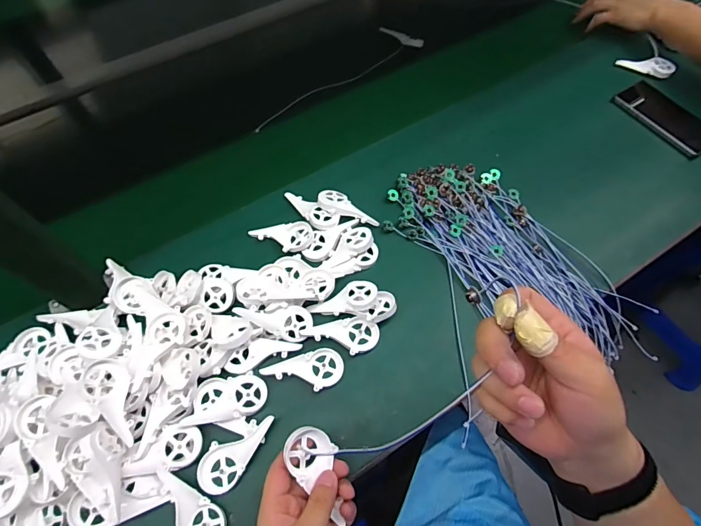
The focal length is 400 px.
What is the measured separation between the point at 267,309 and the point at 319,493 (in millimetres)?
207

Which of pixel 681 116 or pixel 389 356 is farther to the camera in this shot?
pixel 681 116

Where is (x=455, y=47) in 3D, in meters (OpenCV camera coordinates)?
(0.212, -0.435, 0.810)

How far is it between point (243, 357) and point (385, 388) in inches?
6.78

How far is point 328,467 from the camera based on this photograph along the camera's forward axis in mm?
380

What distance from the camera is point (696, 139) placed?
26.25 inches

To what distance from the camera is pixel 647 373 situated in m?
1.276

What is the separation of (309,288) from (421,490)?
13.41 inches

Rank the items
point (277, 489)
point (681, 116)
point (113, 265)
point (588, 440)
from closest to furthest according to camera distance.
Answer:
point (588, 440), point (277, 489), point (113, 265), point (681, 116)

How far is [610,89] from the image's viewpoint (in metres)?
0.709

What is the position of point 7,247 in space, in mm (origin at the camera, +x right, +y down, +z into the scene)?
(-349, -16, 408)

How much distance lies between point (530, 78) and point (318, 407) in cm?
68.2

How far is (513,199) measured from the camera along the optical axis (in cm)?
59.7

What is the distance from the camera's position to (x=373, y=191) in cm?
60.6

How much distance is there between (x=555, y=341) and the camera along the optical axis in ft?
0.807

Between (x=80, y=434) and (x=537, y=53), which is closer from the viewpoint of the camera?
(x=80, y=434)

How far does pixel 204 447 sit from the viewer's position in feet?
1.428

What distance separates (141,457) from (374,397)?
25.4 centimetres

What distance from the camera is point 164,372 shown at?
0.457 meters

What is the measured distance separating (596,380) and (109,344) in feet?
1.552

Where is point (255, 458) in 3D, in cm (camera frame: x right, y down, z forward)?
(-10.4, 21.3, 43.6)

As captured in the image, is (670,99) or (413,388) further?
(670,99)

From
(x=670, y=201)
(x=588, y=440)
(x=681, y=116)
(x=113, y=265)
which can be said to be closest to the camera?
(x=588, y=440)
